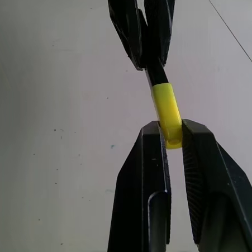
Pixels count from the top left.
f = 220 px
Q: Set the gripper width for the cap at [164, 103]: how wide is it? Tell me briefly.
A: Probably around 1.0 cm.
